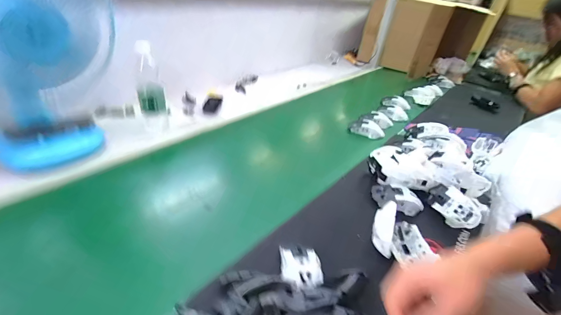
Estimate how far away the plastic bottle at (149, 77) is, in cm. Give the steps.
Endpoints: (140, 39), (155, 114)
Real size ≈ 19.6 cm
Apparent size = √((155 - 140)² + (114 - 39)²) = 76 px
Focal length ≈ 280 px
Distance from the camera = focal length · real size / apparent size = 280 · 19.6 / 76 = 72.2 cm
